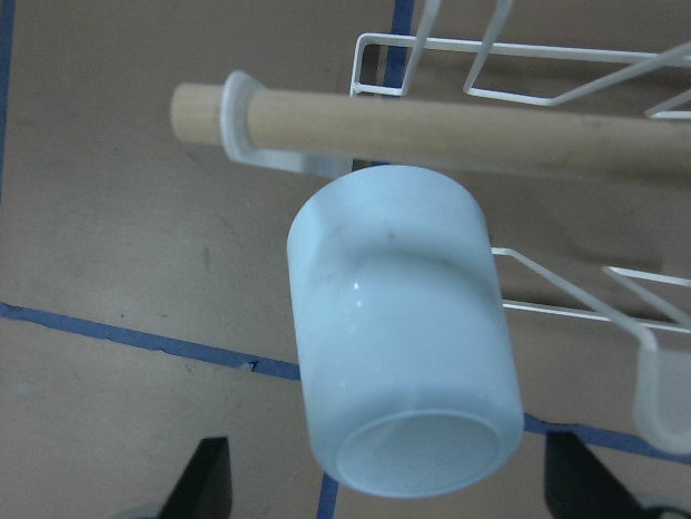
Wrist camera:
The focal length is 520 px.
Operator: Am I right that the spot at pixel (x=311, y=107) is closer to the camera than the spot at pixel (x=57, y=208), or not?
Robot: Yes
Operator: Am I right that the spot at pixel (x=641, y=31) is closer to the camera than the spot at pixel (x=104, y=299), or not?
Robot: Yes
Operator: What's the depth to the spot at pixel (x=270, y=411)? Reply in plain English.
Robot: Roughly 308 millimetres from the viewpoint.
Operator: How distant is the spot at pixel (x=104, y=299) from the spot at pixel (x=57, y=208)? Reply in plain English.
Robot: That's roughly 63 millimetres.
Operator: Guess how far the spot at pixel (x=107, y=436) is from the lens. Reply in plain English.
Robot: The camera is 330 millimetres from the spot at pixel (x=107, y=436).
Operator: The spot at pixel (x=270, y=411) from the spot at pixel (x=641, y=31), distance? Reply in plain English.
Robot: Close to 283 millimetres.
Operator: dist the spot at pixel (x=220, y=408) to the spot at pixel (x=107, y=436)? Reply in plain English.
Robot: Just about 81 millimetres.
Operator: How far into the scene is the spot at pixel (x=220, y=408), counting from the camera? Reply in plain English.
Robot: The depth is 314 millimetres.
